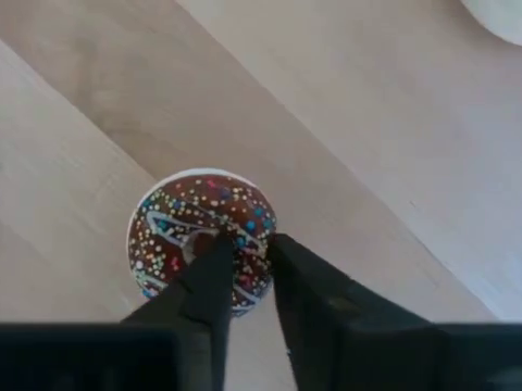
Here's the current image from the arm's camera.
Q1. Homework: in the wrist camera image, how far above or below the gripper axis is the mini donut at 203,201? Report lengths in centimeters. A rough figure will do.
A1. 2 cm up

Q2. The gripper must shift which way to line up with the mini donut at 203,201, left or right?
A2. Left

